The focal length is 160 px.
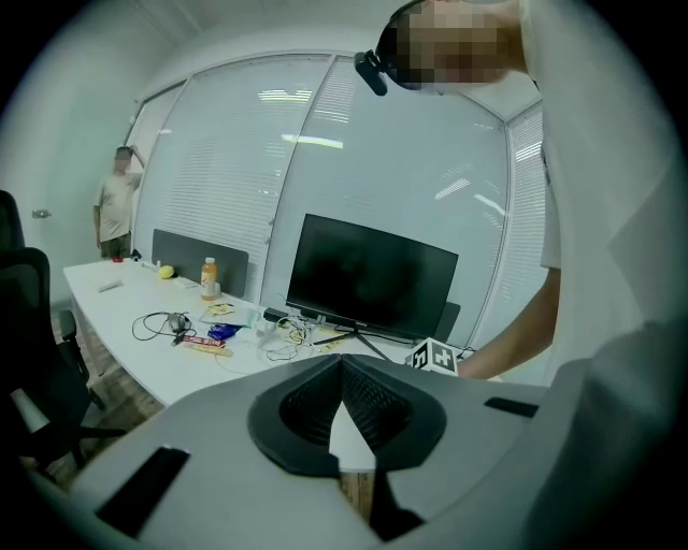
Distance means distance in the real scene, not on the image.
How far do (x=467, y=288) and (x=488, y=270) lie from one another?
0.187m

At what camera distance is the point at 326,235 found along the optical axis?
0.576 metres

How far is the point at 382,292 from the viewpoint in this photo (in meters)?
0.585

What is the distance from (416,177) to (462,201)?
0.936 feet

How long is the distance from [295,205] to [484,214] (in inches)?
39.86

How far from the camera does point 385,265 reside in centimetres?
57.3

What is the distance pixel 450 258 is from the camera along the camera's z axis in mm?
555

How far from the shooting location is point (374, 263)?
0.575 metres

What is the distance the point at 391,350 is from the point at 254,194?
97.1 cm

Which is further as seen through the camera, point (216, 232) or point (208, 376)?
point (216, 232)

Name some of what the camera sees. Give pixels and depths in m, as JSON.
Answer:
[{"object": "small bottle", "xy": [209, 277], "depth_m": 0.619}]

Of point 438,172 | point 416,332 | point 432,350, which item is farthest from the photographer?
point 438,172

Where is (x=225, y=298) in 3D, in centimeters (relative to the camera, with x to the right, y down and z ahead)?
(-59.3, 11.9, 71.1)

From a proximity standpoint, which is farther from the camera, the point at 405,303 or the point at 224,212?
the point at 224,212

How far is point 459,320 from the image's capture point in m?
0.794

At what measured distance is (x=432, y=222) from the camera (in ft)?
2.350

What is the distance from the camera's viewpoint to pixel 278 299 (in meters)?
0.779

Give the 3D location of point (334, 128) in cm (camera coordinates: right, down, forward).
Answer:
(-3.8, -73.2, 64.6)
